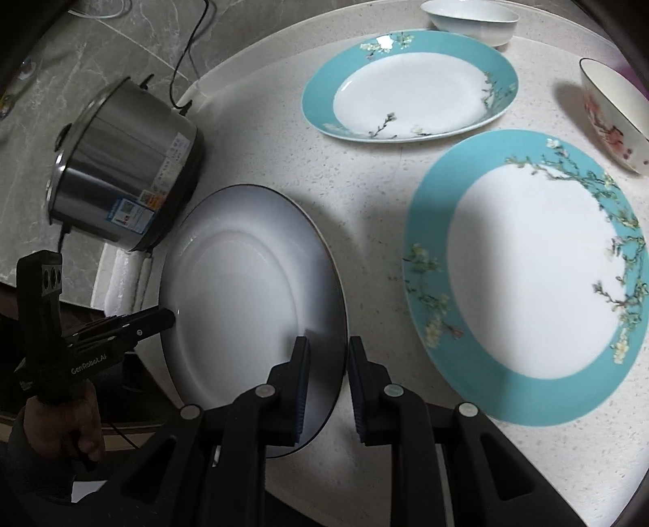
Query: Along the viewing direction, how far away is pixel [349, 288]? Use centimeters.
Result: 15.8
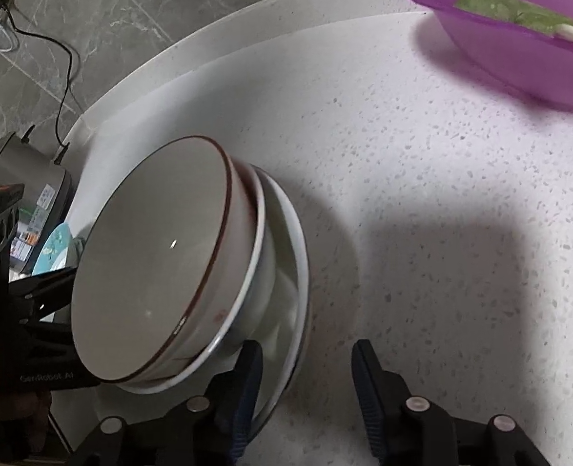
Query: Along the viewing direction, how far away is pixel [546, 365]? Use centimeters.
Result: 8.5
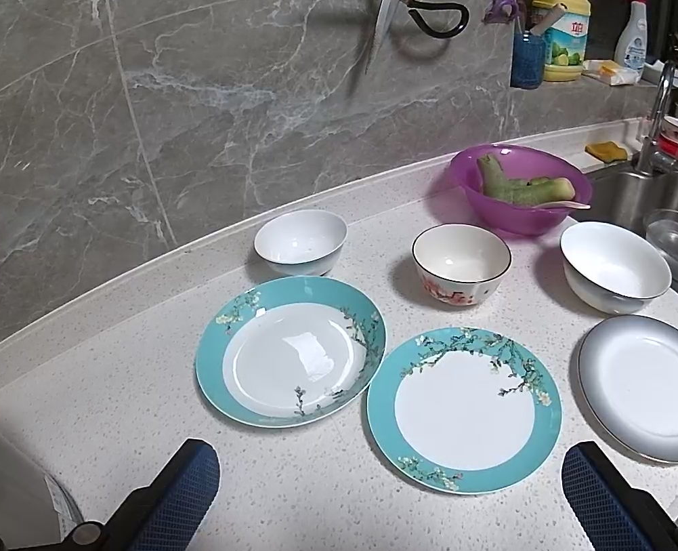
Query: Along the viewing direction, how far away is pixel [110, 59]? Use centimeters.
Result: 35.6
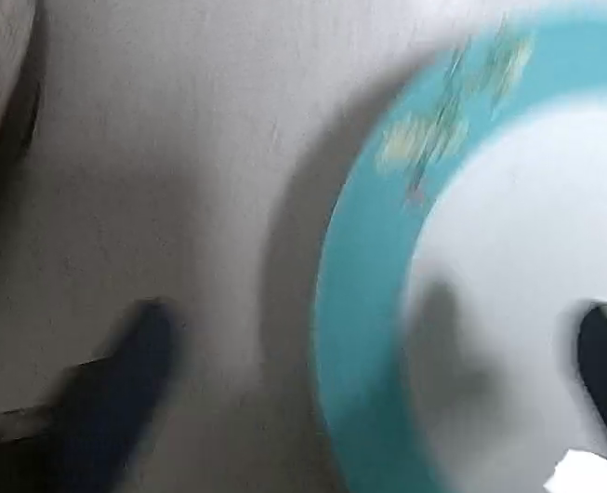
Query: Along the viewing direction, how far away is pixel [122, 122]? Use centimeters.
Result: 17.7
